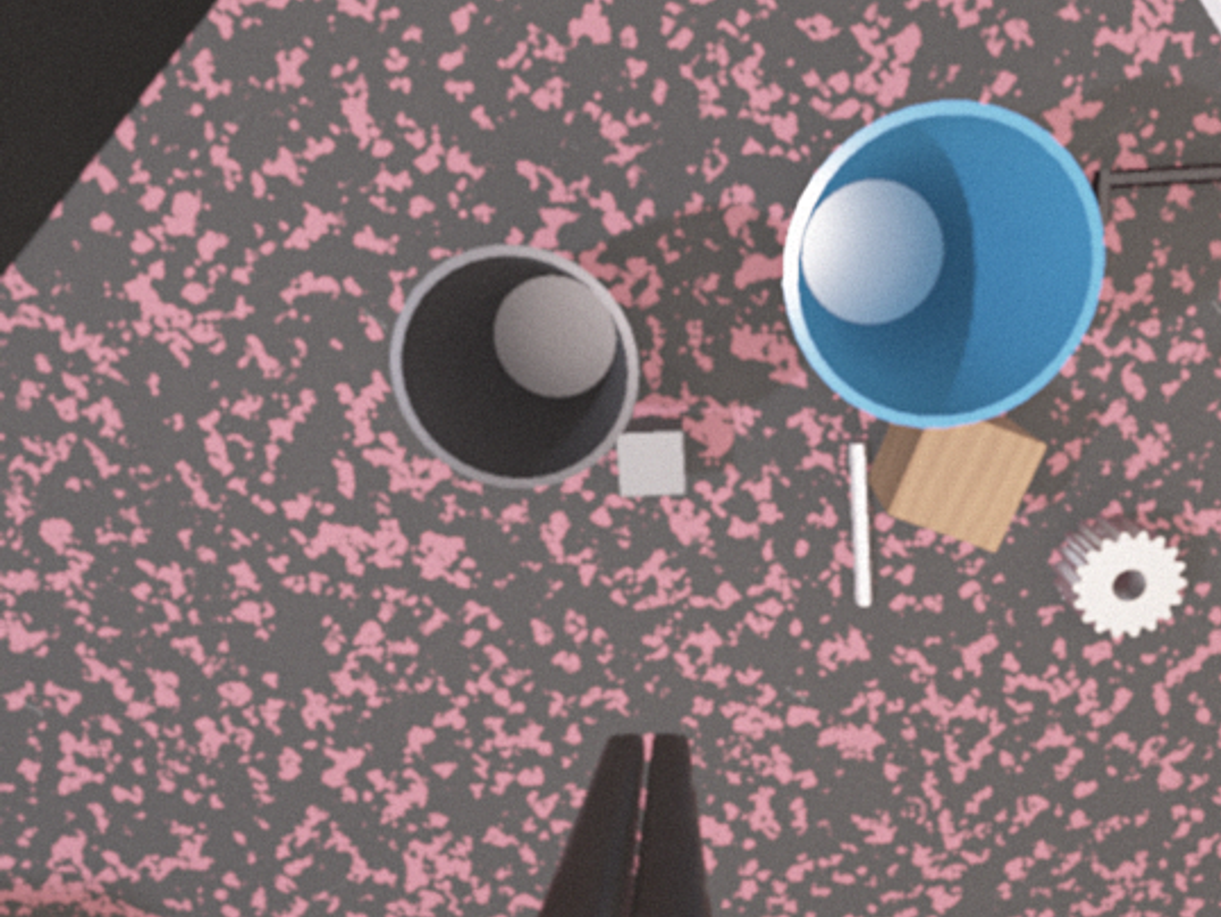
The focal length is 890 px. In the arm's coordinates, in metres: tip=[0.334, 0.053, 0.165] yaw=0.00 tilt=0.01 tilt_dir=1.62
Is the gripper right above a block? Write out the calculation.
Block: at (956, 477)
Where the gripper would land: (684, 422)
Offset right in the picture ≈ 0.097 m
Offset up in the picture ≈ -0.011 m
Picture right, in the arm's axes = (cos(yaw), sin(yaw)) = (cos(0.00), sin(0.00)) = (1.000, 0.000)
Picture up, in the arm's axes = (-sin(yaw), cos(yaw)) = (0.000, 1.000)
Move = offset right * picture right + offset up * picture up = 0.097 * (1.000, 0.000) + (-0.011) * (0.000, 1.000) = (0.097, -0.011) m
Goal = tip + move = (0.334, 0.053) + (0.097, -0.011) = (0.431, 0.042) m
Length of the move = sqrt(0.097^2 + (-0.011)^2) = 0.098 m
Lined up (within 0.02 m)? 0.098 >= 0.02, so no
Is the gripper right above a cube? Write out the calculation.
Cube: at (652, 457)
Where the gripper would land: (684, 422)
Offset right in the picture ≈ -0.012 m
Offset up in the picture ≈ -0.008 m
Picture right, in the arm's axes = (cos(yaw), sin(yaw)) = (cos(0.00), sin(0.00)) = (1.000, 0.000)
Picture up, in the arm's axes = (-sin(yaw), cos(yaw)) = (0.000, 1.000)
Move = offset right * picture right + offset up * picture up = -0.012 * (1.000, 0.000) + (-0.008) * (0.000, 1.000) = (-0.012, -0.008) m
Goal = tip + move = (0.334, 0.053) + (-0.012, -0.008) = (0.322, 0.045) m
Length of the move = sqrt((-0.012)^2 + (-0.008)^2) = 0.014 m
Lined up (within 0.02 m)? 0.014 < 0.02, so yes
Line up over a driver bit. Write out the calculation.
Driver bit: at (861, 523)
Where the gripper would land: (684, 422)
Offset right in the picture ≈ 0.071 m
Offset up in the picture ≈ -0.041 m
Picture right, in the arm's axes = (cos(yaw), sin(yaw)) = (cos(0.00), sin(0.00)) = (1.000, 0.000)
Picture up, in the arm's axes = (-sin(yaw), cos(yaw)) = (0.000, 1.000)
Move = offset right * picture right + offset up * picture up = 0.071 * (1.000, 0.000) + (-0.041) * (0.000, 1.000) = (0.071, -0.041) m
Goal = tip + move = (0.334, 0.053) + (0.071, -0.041) = (0.405, 0.012) m
Length of the move = sqrt(0.071^2 + (-0.041)^2) = 0.082 m
Lined up before the move (within 0.02 m)? 0.082 >= 0.02, so no
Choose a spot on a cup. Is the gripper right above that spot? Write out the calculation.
Cup: at (514, 366)
Where the gripper would land: (684, 422)
Offset right in the picture ≈ -0.066 m
Offset up in the picture ≈ 0.023 m
Picture right, in the arm's axes = (cos(yaw), sin(yaw)) = (cos(0.00), sin(0.00)) = (1.000, 0.000)
Picture up, in the arm's axes = (-sin(yaw), cos(yaw)) = (0.000, 1.000)
Move = offset right * picture right + offset up * picture up = -0.066 * (1.000, 0.000) + 0.023 * (0.000, 1.000) = (-0.066, 0.023) m
Goal = tip + move = (0.334, 0.053) + (-0.066, 0.023) = (0.268, 0.076) m
Length of the move = sqrt((-0.066)^2 + 0.023^2) = 0.070 m
Lined up (within 0.02 m)? 0.070 >= 0.02, so no
